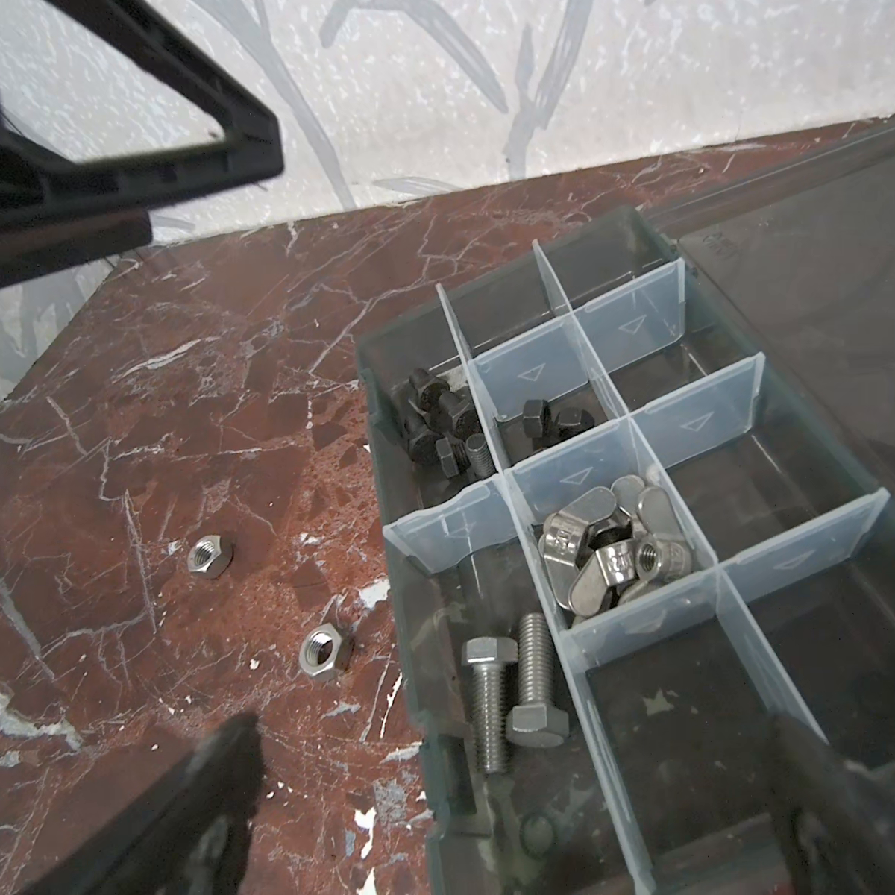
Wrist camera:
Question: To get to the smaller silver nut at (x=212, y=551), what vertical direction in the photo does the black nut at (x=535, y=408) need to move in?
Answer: Down

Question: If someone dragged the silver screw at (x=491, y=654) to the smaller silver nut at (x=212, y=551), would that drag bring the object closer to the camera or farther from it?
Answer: Farther

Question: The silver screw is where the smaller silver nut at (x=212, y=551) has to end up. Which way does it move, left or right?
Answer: Right

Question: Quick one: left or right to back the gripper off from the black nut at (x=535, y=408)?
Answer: Left

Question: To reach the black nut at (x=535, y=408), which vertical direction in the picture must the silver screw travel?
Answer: Up

